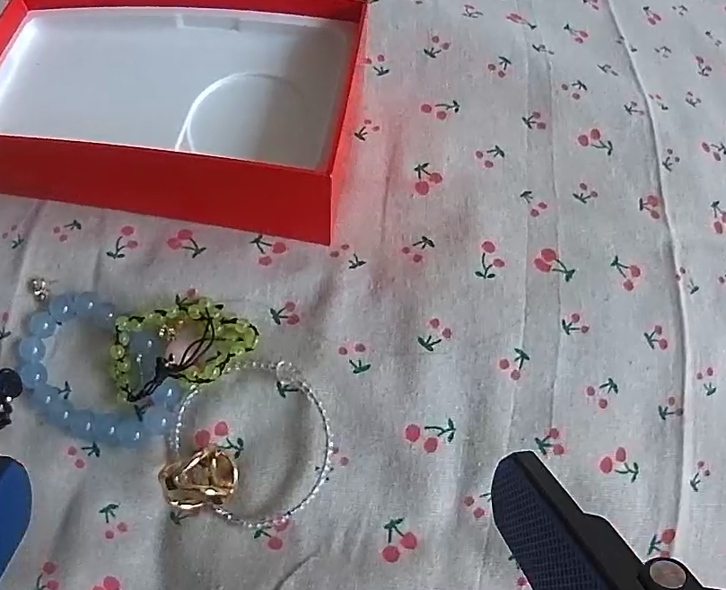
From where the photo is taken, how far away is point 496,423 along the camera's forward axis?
8.21 inches

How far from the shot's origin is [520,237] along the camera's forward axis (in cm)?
23.9

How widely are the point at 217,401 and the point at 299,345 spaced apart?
40mm

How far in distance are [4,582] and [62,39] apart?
0.846ft

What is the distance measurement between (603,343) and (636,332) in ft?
0.061

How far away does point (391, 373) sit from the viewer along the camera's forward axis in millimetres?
215

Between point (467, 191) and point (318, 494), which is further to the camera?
point (467, 191)

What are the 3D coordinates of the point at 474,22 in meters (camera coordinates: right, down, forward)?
(0.067, -0.150, 0.280)

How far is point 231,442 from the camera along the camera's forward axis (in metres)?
0.205

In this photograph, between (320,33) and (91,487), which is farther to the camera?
(320,33)

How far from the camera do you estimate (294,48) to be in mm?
226

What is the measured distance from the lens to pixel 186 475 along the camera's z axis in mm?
199

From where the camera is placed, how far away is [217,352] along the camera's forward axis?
0.216 metres

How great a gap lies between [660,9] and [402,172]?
0.242 meters

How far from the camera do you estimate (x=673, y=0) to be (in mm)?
305

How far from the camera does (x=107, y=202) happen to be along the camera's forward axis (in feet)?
0.758

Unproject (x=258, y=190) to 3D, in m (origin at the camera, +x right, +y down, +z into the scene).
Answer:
(-0.039, -0.039, 0.202)

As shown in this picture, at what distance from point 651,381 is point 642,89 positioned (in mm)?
166

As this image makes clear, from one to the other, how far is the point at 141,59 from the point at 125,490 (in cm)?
19.2

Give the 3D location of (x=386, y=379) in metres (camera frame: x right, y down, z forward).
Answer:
(0.009, 0.033, 0.214)

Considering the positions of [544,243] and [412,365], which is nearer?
[412,365]
